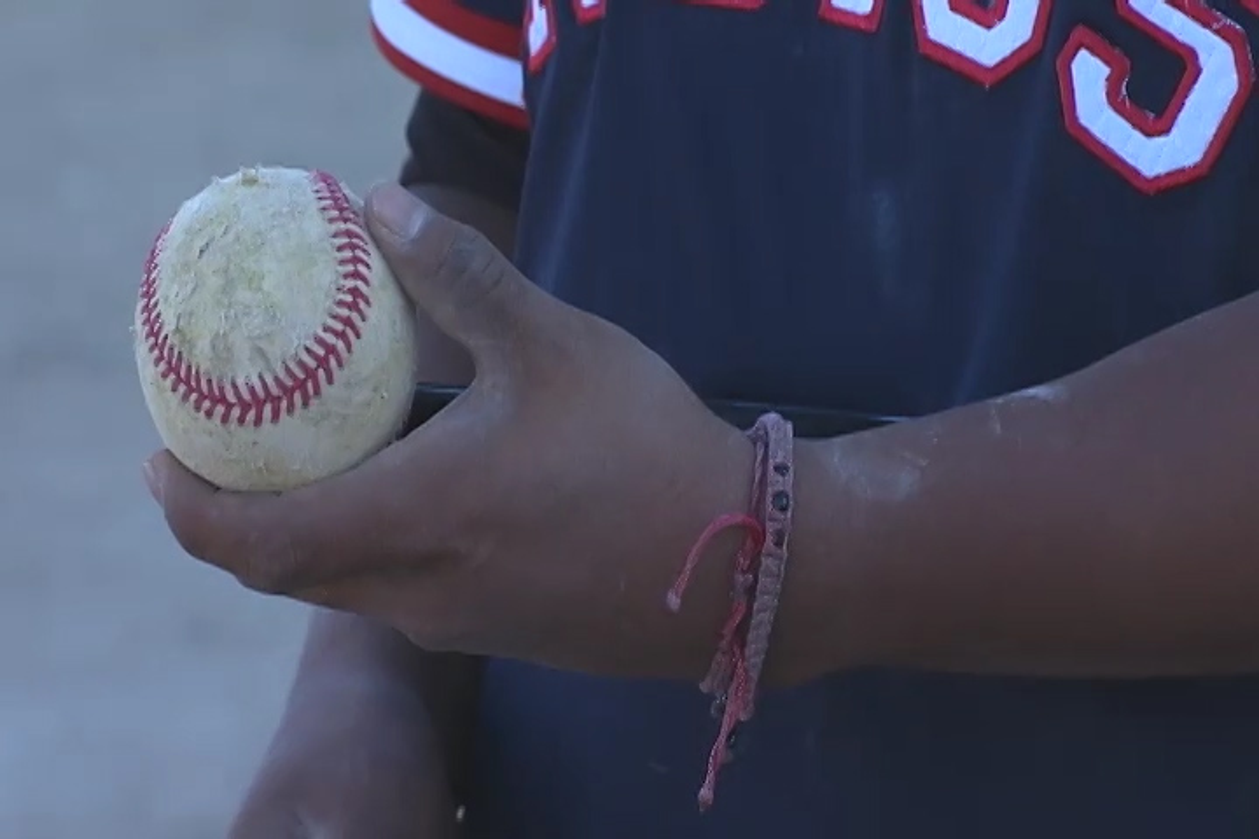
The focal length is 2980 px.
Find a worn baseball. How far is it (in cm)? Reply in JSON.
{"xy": [271, 332], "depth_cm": 68.9}
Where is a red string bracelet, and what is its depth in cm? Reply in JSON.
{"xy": [747, 589], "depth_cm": 66.4}
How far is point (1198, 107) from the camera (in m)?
0.706
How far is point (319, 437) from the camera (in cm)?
68.6
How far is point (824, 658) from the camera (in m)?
0.678
